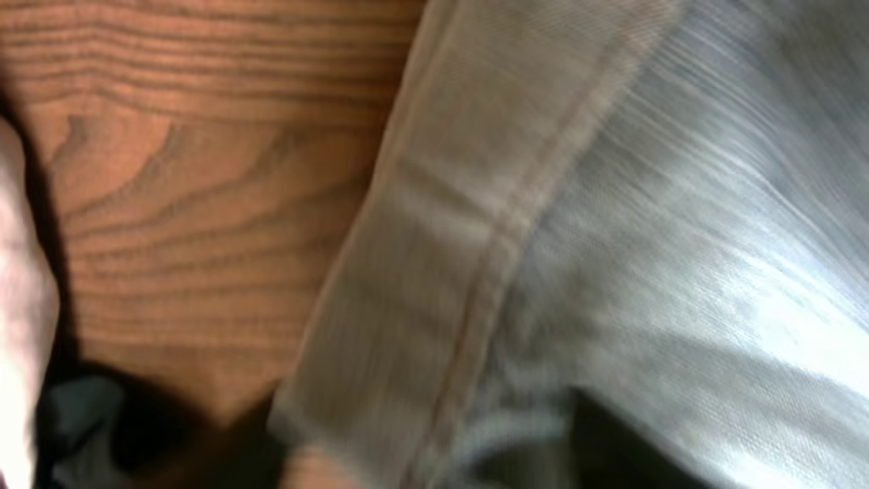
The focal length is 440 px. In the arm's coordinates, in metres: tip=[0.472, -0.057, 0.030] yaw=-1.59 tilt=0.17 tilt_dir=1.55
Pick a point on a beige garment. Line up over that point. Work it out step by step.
Beige garment: at (523, 67)
Going straight down, the gripper lands at: (452, 314)
Offset right in the image ≈ 0.014 m
Offset up in the image ≈ 0.065 m
Image right, in the arm's axes = (cos(yaw), sin(yaw)) = (cos(-1.59), sin(-1.59)) = (-0.019, -1.000)
Image up, in the arm's axes = (-sin(yaw), cos(yaw)) = (1.000, -0.019)
Move = offset right × image right + offset up × image up = 0.014 × (-0.019, -1.000) + 0.065 × (1.000, -0.019) = (0.065, -0.015) m
Target = tip + move = (0.472, -0.057) + (0.065, -0.015) = (0.537, -0.072) m
Distance to move = √(0.065² + (-0.015)²) = 0.067 m
Already lined up (within 0.02 m)? 0.067 ≥ 0.02, so no
